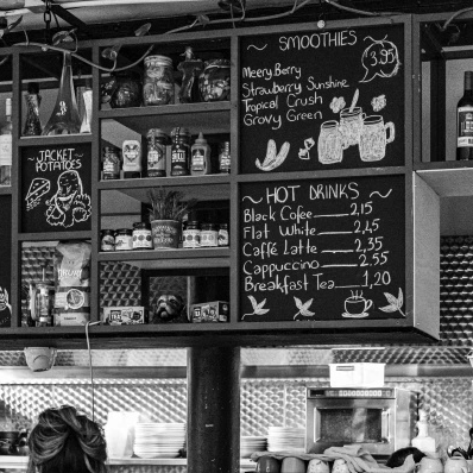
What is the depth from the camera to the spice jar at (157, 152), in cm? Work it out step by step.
Edges: (156, 128), (156, 177)
Physical size across the view ≈ 19.9 cm
Size in pixels = 177 - 128 = 49 px
Focal length ≈ 1180 px
Distance = focal length * physical size / size in pixels = 1180 * 19.9 / 49 = 479.2 cm
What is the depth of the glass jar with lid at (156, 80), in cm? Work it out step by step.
Edges: (157, 54), (158, 105)
Physical size across the view ≈ 21.1 cm
Size in pixels = sqrt((158 - 157)^2 + (105 - 54)^2) = 51 px
Distance = focal length * physical size / size in pixels = 1180 * 21.1 / 51 = 488.2 cm
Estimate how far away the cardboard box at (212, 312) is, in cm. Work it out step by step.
Edges: (189, 312), (229, 311)
Physical size across the view ≈ 15.8 cm
Size in pixels = sqrt((229 - 189)^2 + (312 - 311)^2) = 40 px
Distance = focal length * physical size / size in pixels = 1180 * 15.8 / 40 = 466.1 cm
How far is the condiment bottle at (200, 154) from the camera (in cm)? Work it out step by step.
Edges: (200, 132), (199, 175)
Physical size across the view ≈ 17.4 cm
Size in pixels = sqrt((200 - 199)^2 + (175 - 132)^2) = 43 px
Distance = focal length * physical size / size in pixels = 1180 * 17.4 / 43 = 477.5 cm
